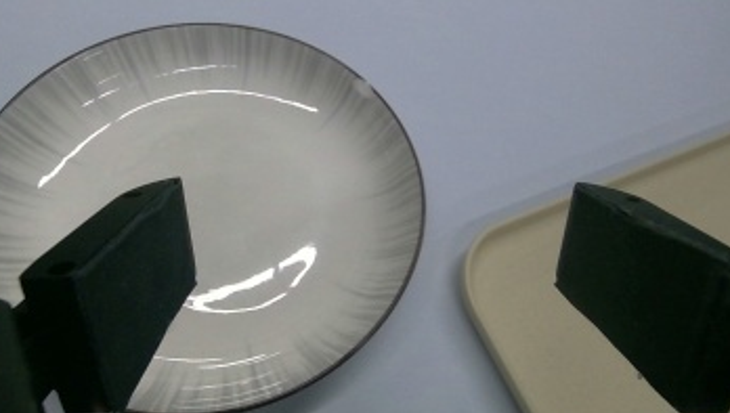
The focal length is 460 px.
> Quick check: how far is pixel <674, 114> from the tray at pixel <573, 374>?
19.9 cm
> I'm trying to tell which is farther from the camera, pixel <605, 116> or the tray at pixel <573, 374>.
pixel <605, 116>
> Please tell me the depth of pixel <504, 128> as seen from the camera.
26.9 cm
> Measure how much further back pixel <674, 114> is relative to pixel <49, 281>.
24.0 cm
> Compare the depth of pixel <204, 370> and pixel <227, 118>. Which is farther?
pixel <227, 118>
